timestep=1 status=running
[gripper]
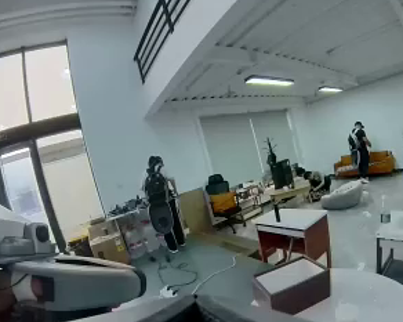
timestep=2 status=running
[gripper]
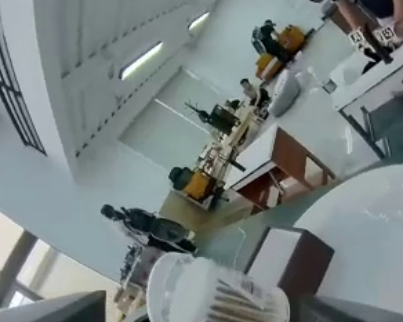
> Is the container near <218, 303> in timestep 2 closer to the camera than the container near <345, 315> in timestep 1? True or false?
True
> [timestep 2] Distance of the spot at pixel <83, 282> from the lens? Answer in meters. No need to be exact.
3.1
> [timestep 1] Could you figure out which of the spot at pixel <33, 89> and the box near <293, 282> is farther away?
spot at pixel <33, 89>
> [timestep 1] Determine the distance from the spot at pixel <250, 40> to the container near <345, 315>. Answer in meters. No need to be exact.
3.2
